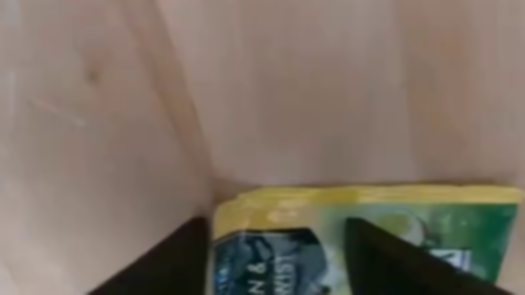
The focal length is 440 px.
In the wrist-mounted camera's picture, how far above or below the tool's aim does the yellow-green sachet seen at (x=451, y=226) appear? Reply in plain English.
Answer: The vertical component of the yellow-green sachet seen at (x=451, y=226)'s offset from the gripper axis, in the wrist image, is 0.7 centimeters up.
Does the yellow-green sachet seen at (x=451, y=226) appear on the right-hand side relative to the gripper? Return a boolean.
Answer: true
